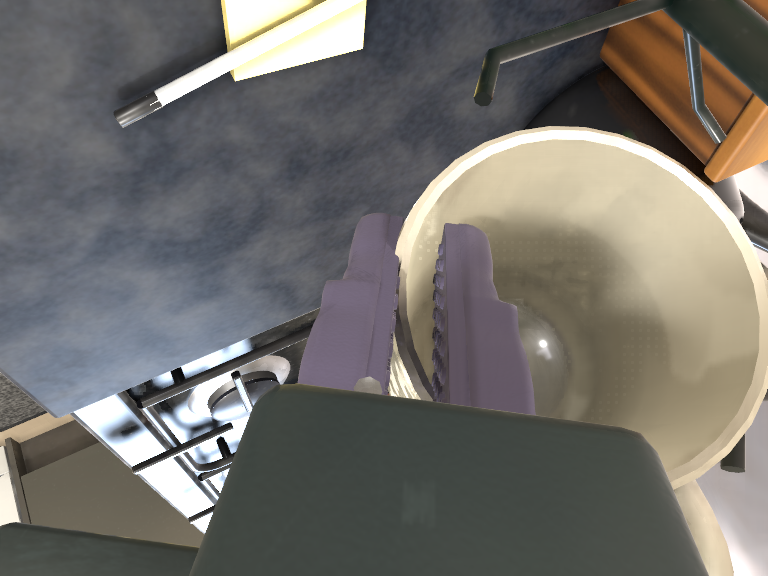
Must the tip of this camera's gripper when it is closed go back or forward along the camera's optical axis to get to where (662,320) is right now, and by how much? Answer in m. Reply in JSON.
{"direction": "forward", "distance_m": 0.019}

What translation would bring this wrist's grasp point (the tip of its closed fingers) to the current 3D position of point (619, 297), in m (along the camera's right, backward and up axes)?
(0.064, -0.037, -0.013)

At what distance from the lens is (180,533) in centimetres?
209.5

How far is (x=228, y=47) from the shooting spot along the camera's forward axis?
0.32 meters

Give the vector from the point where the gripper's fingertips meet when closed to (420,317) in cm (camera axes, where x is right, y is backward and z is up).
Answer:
(0.3, -5.6, -2.0)

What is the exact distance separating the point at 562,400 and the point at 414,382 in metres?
0.10

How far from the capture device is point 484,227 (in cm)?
20.1

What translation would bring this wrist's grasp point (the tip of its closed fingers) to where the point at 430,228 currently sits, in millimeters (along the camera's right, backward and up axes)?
(3, 2, 5)

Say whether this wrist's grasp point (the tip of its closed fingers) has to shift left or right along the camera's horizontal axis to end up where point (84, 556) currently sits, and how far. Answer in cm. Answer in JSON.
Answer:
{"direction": "left", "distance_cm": 3.7}

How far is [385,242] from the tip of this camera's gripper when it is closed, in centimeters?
2.2

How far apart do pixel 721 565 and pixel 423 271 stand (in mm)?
107

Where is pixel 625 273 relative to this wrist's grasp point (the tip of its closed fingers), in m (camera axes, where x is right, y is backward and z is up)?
(0.063, -0.028, -0.006)

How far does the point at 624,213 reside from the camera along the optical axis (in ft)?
0.58

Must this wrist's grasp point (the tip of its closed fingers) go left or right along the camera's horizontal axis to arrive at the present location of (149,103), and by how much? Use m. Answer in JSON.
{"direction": "left", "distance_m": 0.119}

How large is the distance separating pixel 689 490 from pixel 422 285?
9.7cm

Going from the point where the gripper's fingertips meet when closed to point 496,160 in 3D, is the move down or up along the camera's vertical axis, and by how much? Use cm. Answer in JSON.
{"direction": "up", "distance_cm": 2.1}

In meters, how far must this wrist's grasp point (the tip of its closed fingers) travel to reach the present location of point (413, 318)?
0.06

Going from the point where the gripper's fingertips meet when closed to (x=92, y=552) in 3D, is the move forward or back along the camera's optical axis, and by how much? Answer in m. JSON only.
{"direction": "back", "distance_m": 0.108}

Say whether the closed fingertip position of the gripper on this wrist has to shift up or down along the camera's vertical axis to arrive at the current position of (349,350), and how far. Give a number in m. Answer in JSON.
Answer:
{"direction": "down", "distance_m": 0.020}

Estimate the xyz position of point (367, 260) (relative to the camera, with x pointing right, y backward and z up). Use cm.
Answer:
(-0.4, -14.0, 0.6)
